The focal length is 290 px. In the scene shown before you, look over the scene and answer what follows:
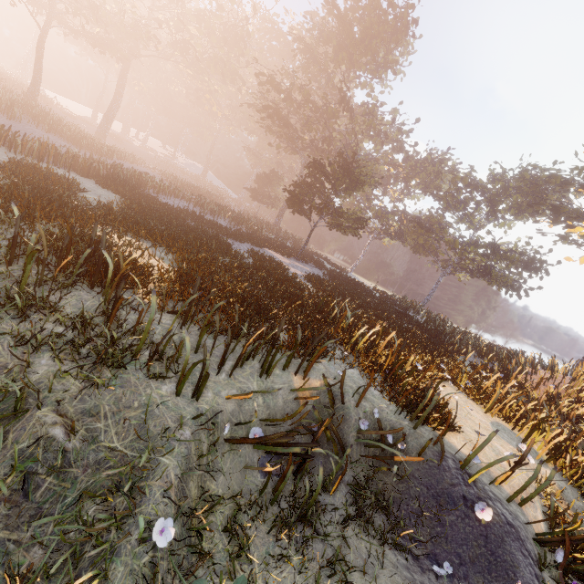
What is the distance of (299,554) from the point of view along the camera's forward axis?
157 inches

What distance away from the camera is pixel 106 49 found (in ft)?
111

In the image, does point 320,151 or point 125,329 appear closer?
point 125,329

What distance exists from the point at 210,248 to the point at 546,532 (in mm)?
12891

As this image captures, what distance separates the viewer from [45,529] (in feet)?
9.53

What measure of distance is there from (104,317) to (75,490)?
279 cm

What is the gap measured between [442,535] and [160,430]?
5124mm

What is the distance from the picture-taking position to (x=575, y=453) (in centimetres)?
820

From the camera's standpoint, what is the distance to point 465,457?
637 centimetres

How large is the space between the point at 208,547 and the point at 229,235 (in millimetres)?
16707

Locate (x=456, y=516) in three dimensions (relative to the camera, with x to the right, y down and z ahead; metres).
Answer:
(2.91, 3.96, 5.16)

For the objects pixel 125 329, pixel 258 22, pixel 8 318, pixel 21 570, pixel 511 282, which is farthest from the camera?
pixel 258 22

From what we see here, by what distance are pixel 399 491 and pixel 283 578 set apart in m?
2.93

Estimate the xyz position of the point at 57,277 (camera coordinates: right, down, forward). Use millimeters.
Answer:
(-4261, -258, 5316)

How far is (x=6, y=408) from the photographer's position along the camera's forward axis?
3234mm

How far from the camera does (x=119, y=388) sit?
3.82 meters

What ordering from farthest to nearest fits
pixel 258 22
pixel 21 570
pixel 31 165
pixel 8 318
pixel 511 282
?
1. pixel 258 22
2. pixel 511 282
3. pixel 31 165
4. pixel 8 318
5. pixel 21 570

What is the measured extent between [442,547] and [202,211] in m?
25.8

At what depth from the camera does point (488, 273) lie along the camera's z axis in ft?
96.1

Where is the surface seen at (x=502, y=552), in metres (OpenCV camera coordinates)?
(3.45, 4.27, 4.79)

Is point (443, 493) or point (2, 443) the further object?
point (443, 493)

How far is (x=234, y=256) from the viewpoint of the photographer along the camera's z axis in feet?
45.0

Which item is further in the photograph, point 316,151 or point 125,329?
point 316,151
